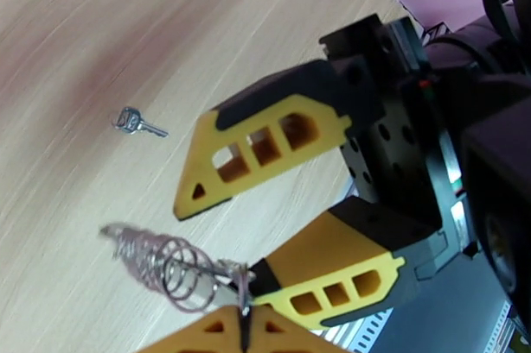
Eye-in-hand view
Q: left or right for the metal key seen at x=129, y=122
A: Left
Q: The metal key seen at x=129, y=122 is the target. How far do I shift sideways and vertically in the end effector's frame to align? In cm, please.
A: Left 11.5 centimeters and down 6.0 centimeters
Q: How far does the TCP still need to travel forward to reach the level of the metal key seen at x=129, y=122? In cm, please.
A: 26.5 centimeters
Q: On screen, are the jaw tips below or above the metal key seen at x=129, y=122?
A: Below
